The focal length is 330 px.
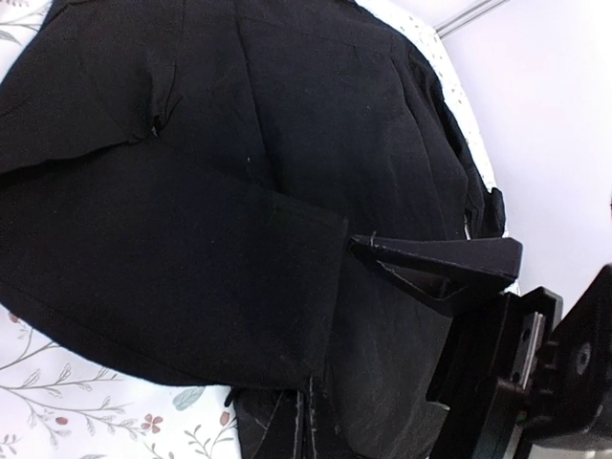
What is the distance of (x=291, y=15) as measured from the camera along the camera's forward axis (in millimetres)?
334

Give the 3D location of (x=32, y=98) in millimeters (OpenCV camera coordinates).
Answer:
(-172, -81, 147)

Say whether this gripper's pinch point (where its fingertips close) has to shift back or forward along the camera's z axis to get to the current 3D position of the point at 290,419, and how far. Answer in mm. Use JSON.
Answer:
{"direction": "back", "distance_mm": 25}

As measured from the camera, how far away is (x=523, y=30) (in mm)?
540

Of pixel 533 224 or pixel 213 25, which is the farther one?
pixel 533 224

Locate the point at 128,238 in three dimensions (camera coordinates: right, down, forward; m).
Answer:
(-0.108, 0.008, 0.183)

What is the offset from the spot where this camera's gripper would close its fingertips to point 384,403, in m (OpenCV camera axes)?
(0.083, 0.129, 0.197)

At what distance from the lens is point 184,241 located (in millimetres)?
195

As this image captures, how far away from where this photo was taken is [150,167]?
0.671 feet

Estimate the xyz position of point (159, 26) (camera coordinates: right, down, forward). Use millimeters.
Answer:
(-124, -172, 227)

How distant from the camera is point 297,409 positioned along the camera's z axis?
0.238 feet

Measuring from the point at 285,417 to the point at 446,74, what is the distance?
2.372 ft

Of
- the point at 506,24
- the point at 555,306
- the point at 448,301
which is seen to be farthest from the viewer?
the point at 506,24

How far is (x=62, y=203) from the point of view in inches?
6.43

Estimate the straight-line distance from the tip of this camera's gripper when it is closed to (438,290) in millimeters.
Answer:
97

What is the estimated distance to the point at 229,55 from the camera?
269 millimetres

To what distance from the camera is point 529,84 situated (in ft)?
1.862

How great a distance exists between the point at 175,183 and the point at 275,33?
213 mm

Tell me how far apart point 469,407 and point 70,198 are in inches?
9.30

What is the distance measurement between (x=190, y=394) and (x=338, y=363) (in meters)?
0.131

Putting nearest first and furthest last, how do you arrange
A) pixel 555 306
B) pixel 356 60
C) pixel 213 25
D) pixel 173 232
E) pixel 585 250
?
pixel 555 306
pixel 173 232
pixel 213 25
pixel 356 60
pixel 585 250

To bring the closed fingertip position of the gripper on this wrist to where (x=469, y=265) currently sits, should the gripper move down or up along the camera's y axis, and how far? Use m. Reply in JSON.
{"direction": "up", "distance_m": 0.035}

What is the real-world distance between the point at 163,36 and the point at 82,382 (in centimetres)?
27.0

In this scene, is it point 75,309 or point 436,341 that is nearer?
point 75,309

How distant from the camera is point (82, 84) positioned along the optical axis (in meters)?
0.177

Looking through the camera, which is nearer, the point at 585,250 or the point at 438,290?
the point at 438,290

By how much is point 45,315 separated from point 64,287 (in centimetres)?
2.2
